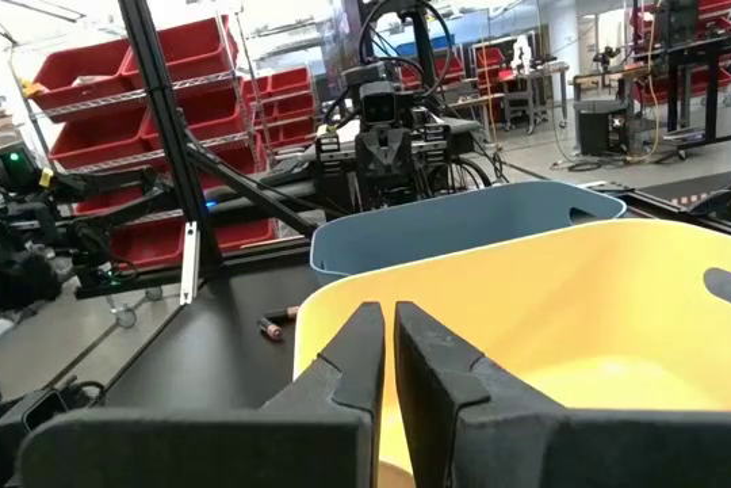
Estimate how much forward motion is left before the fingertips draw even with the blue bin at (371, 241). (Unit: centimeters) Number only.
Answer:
38.8
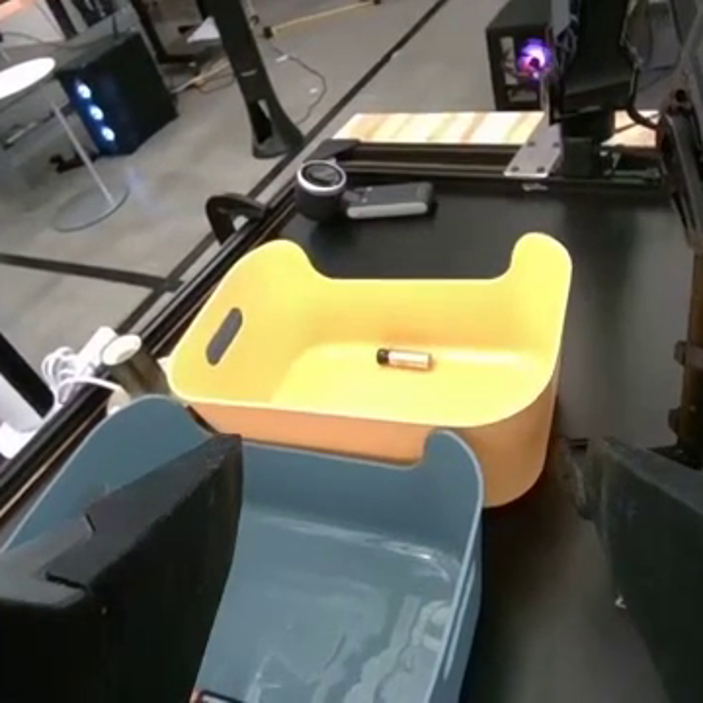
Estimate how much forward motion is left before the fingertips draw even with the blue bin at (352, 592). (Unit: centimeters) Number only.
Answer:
26.1
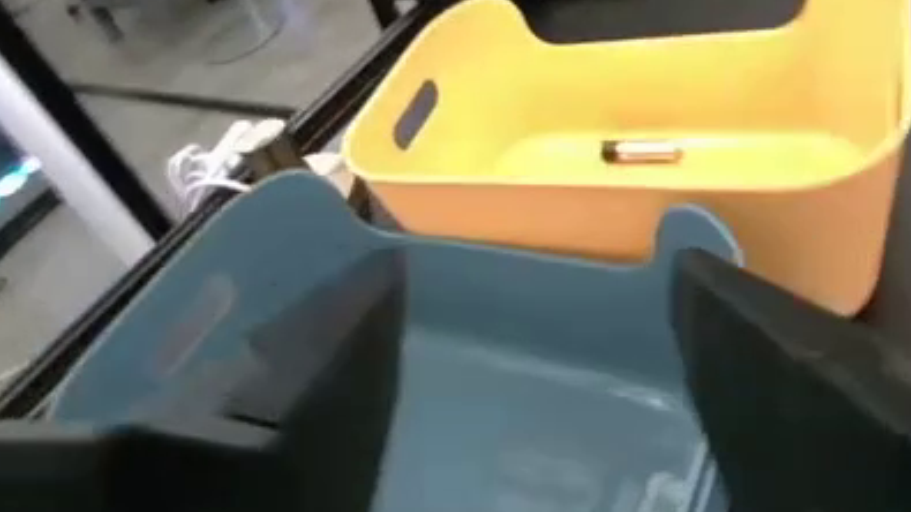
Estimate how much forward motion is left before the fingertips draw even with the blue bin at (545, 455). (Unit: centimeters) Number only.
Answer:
20.1
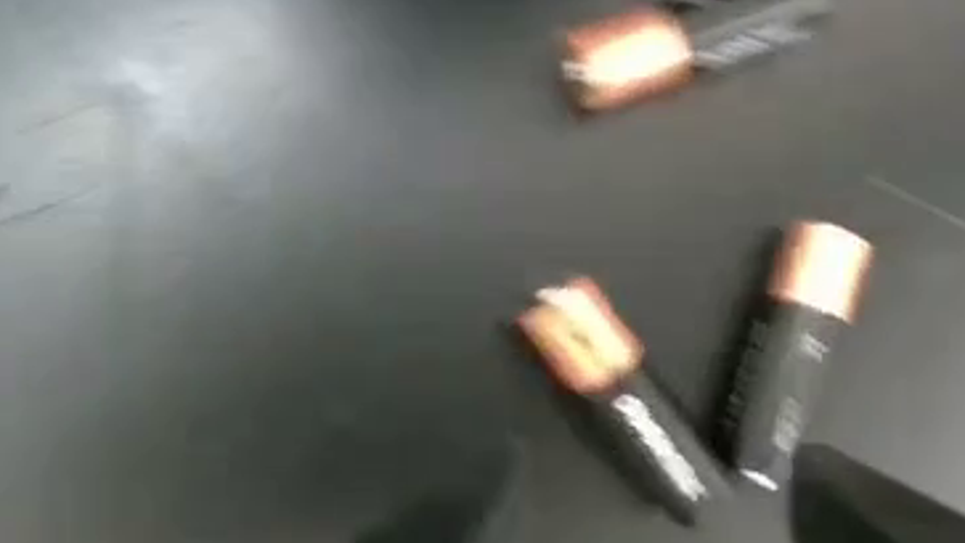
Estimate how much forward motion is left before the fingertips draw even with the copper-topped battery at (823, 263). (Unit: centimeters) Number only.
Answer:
7.0
